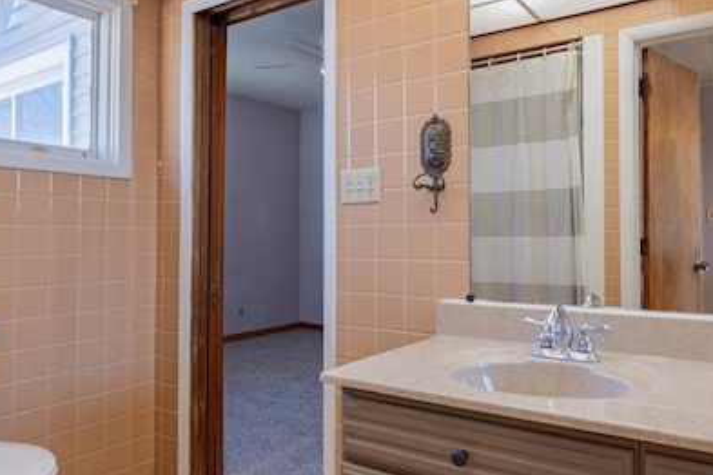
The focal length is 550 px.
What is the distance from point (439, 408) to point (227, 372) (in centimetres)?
359

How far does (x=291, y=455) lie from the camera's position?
2.70 meters

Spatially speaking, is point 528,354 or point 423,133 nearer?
point 528,354

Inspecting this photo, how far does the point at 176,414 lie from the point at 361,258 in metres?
1.15

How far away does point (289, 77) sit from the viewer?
487cm

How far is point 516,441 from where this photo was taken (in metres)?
0.98

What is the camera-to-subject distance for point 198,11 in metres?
2.33

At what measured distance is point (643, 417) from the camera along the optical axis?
2.91ft

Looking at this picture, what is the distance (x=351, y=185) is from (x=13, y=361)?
137 cm

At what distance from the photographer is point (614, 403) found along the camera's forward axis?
3.18 feet

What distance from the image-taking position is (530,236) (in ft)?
5.11

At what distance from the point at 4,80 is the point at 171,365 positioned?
50.5 inches

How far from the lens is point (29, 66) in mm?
2226

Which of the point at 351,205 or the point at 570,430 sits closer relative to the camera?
the point at 570,430

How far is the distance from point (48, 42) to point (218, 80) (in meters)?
0.67

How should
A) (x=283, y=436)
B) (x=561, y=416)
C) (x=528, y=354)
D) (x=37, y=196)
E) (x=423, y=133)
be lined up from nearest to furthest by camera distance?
(x=561, y=416) < (x=528, y=354) < (x=423, y=133) < (x=37, y=196) < (x=283, y=436)

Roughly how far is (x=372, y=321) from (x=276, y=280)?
4.22 meters

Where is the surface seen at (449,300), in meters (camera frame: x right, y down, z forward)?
(0.28, 0.19, 1.64)

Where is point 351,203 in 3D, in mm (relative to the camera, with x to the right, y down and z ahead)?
(-14, -115, 1871)

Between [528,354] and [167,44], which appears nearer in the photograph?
[528,354]

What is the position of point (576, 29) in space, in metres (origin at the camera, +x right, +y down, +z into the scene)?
(0.61, -0.58, 1.49)

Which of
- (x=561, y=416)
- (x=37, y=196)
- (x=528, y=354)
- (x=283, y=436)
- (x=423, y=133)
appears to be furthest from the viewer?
(x=283, y=436)

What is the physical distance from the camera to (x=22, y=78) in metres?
2.19
